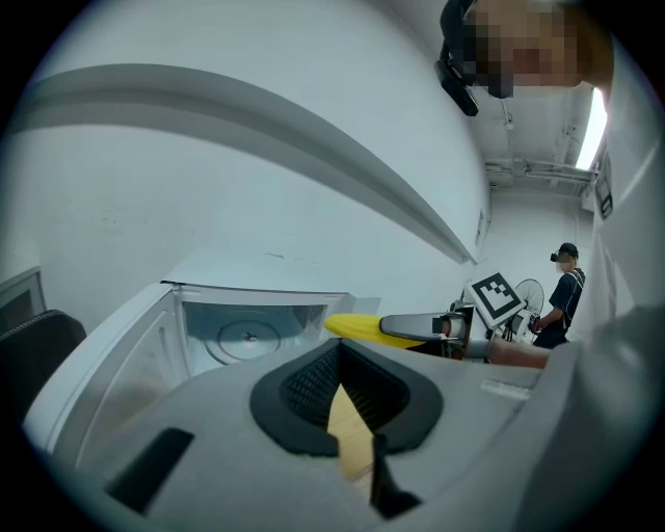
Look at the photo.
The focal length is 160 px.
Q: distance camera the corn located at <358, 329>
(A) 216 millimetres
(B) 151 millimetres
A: A
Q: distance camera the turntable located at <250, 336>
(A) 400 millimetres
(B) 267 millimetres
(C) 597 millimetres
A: A
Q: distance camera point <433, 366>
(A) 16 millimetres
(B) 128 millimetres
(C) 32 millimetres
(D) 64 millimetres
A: D
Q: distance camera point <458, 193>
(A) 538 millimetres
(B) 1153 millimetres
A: B
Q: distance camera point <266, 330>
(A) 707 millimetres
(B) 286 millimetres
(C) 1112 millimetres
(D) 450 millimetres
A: D
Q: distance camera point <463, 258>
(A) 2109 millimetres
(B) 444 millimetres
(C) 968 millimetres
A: A
